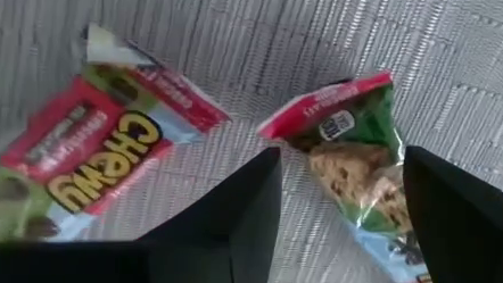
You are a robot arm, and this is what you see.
### Which way, leftward or rightward in the camera's view, must the green-wrapped bar located at (357, 165) be slid to knock into the red bar located at (87, 165)?
Leftward.

### If you're looking at the red bar located at (87, 165) in the image and want to look at the green-wrapped bar located at (357, 165) next, which way do you shift your gaze, left or right?
Right.

